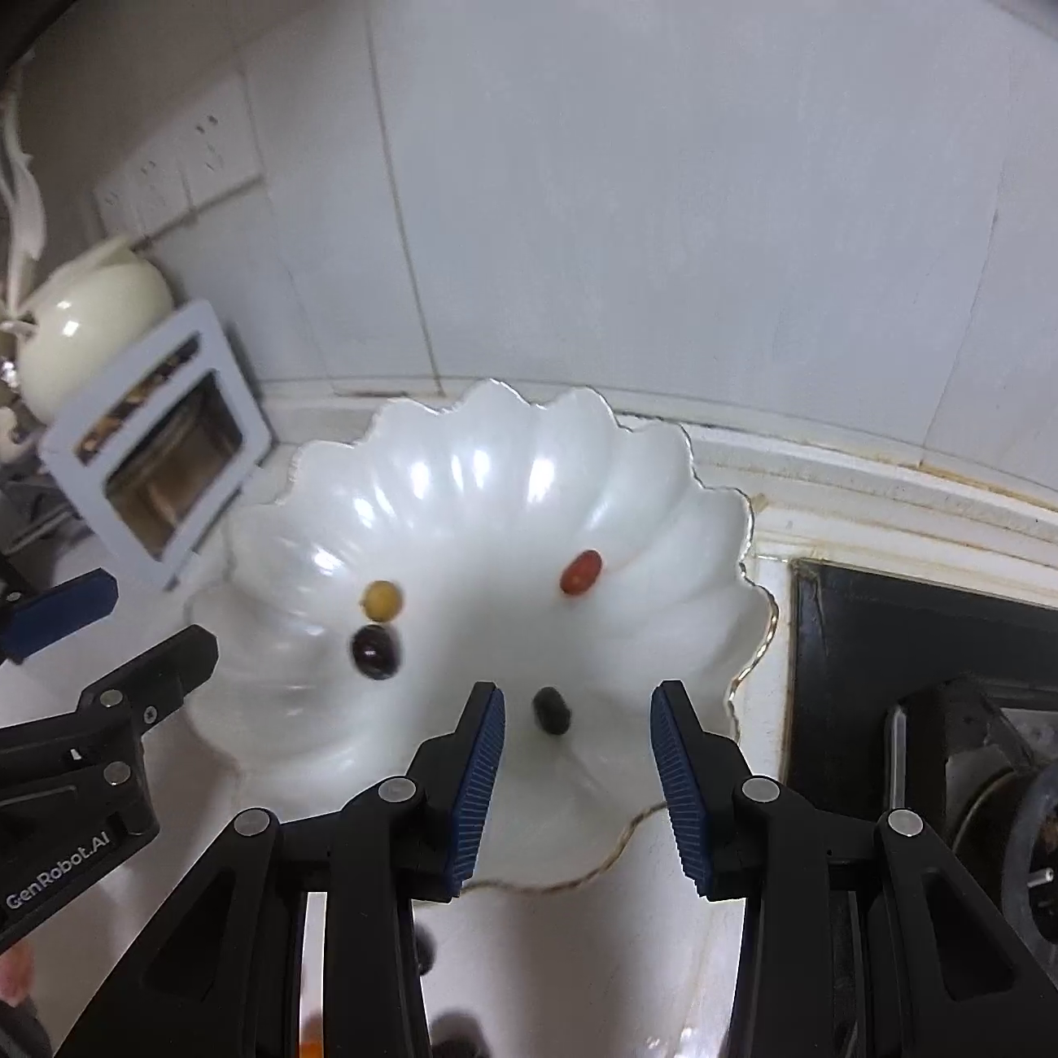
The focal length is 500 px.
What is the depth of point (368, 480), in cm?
29.3
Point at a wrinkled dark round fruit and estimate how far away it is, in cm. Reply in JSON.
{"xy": [373, 648], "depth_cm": 23.6}
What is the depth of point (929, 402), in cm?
24.1
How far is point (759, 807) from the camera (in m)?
0.070
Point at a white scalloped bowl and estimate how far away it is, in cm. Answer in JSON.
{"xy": [468, 504], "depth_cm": 30.9}
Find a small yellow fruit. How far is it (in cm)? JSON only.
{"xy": [382, 601], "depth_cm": 25.8}
